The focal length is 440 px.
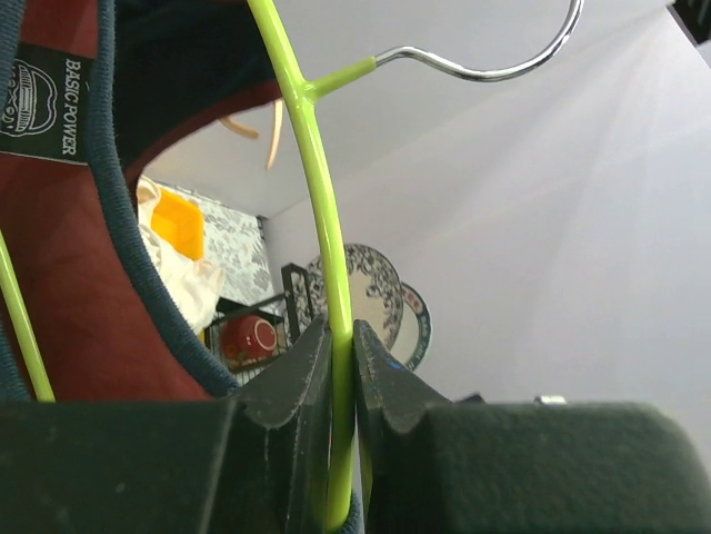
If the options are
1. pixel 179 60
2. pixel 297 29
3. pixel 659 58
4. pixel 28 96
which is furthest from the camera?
pixel 659 58

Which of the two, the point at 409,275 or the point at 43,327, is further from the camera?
the point at 409,275

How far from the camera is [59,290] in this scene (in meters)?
0.179

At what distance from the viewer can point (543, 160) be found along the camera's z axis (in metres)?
0.841

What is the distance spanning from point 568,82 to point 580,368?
545 millimetres

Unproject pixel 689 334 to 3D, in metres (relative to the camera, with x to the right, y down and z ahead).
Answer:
(0.540, 0.099, 0.678)

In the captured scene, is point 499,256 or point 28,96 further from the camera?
point 499,256

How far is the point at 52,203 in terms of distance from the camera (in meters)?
0.179

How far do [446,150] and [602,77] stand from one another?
318 mm

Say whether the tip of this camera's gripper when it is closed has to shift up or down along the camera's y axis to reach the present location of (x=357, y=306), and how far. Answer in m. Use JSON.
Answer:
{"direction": "down", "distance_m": 0.036}

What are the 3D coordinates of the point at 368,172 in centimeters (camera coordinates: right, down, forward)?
(5.2, -23.6, 105.3)

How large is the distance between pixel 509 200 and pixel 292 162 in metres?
0.469

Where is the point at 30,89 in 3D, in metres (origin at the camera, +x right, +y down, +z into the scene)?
(-0.123, -0.071, 0.168)

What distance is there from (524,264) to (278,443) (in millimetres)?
856

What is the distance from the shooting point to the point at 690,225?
69.8cm

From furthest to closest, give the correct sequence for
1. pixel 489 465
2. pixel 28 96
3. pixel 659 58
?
pixel 659 58 → pixel 28 96 → pixel 489 465

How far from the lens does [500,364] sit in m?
0.822

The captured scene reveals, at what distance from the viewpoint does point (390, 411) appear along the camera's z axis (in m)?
0.070

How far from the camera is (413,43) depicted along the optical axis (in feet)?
2.437

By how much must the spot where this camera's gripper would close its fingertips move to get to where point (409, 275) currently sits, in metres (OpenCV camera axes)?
(0.139, -0.009, 0.808)

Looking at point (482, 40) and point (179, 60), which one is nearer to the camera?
point (179, 60)

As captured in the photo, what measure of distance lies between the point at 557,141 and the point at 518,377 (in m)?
0.455

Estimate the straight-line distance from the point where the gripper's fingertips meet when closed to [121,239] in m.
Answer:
0.096

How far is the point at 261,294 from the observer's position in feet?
3.396

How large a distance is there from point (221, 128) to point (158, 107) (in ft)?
1.566

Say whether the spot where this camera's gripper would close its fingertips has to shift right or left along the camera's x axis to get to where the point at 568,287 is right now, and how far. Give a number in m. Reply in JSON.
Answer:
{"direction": "right", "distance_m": 0.400}

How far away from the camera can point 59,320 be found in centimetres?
18.0
